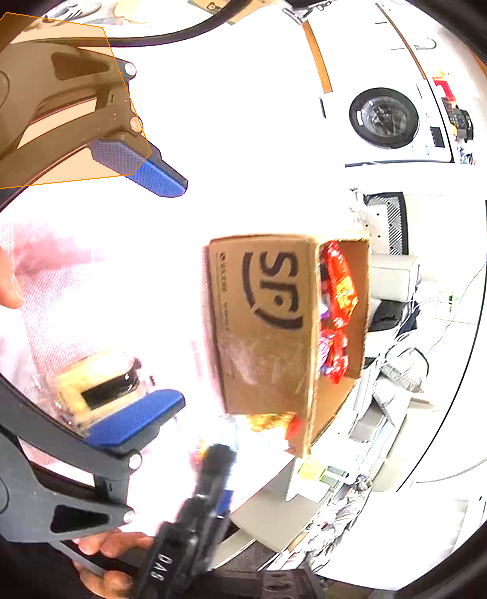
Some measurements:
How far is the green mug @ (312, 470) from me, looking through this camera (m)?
0.859
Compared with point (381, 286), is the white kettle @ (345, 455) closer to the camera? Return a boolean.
true
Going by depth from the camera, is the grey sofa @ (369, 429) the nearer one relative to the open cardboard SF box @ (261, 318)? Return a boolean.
false
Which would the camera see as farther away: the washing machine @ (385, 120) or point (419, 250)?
point (419, 250)
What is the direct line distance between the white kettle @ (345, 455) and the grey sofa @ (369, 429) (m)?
1.109
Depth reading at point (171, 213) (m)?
0.209
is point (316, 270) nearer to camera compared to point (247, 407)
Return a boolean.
true
